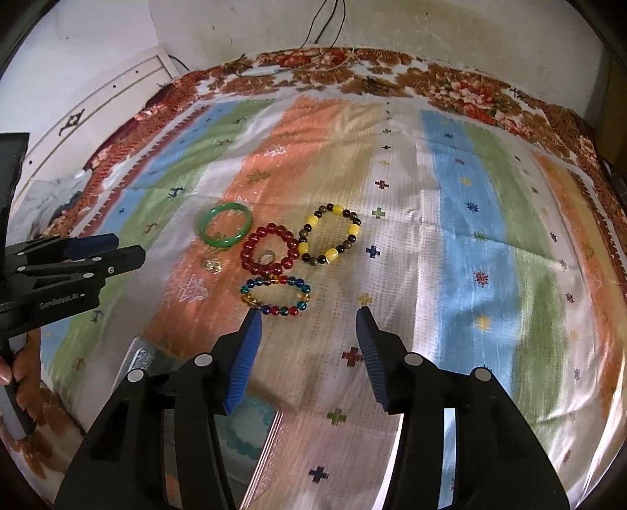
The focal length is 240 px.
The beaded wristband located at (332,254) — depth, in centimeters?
26.0
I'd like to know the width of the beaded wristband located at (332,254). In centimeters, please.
6.1
